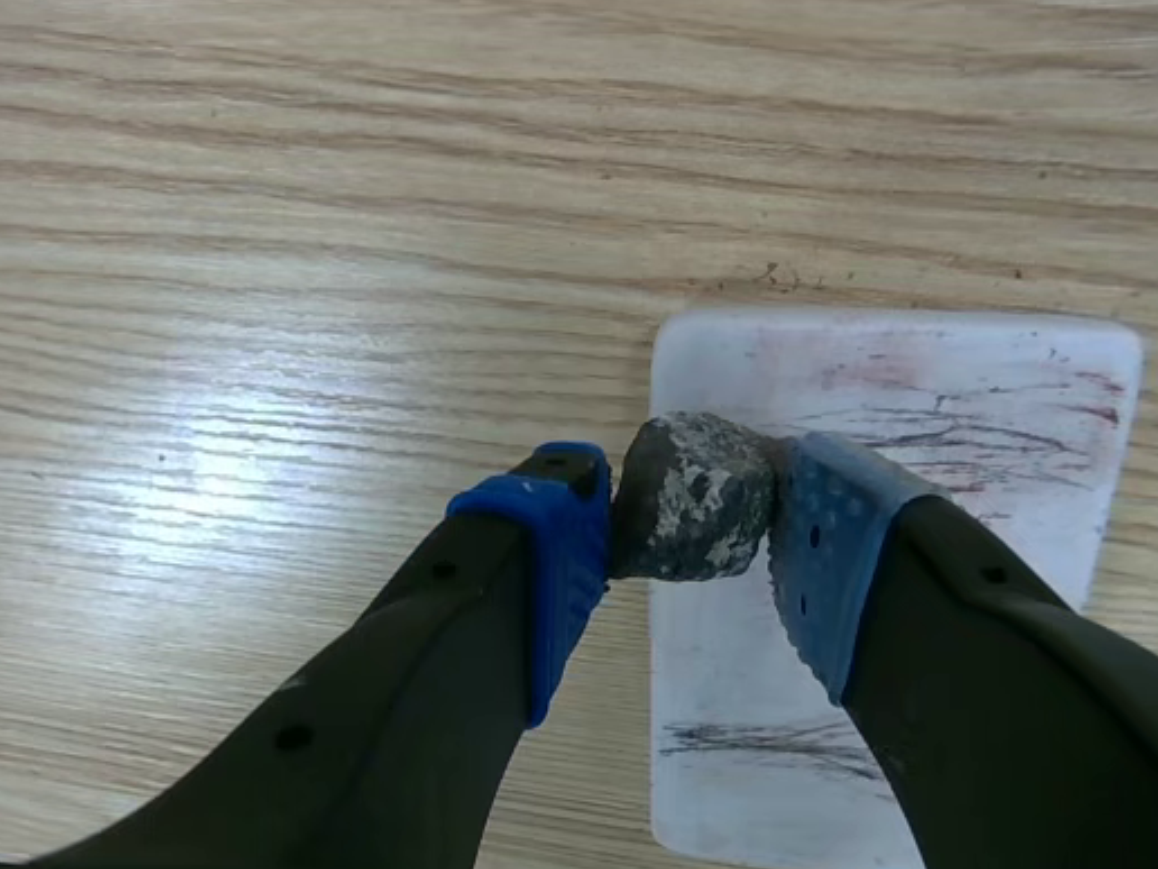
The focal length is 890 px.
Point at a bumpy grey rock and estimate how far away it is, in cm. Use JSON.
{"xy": [692, 488], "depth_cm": 12.4}
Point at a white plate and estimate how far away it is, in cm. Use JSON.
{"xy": [761, 694], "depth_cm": 13.8}
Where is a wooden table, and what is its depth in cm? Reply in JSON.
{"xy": [225, 257], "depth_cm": 13.8}
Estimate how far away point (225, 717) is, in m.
0.18
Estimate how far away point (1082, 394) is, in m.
0.11
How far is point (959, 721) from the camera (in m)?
0.10
